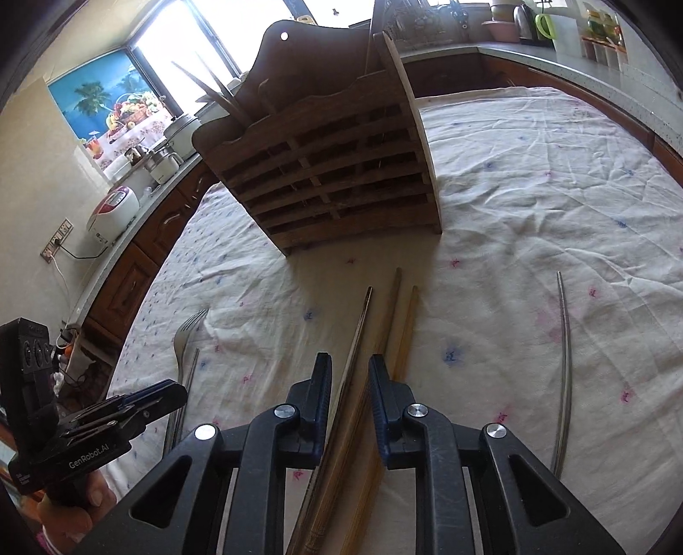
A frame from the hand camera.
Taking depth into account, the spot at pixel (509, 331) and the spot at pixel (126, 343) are 47 centimeters apart.
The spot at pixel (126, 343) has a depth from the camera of 30 centimeters.
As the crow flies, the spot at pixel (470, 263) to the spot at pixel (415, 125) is 9 centimeters.
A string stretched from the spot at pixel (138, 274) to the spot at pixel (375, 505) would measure 112 centimeters.
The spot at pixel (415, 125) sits 12 centimeters from the camera.
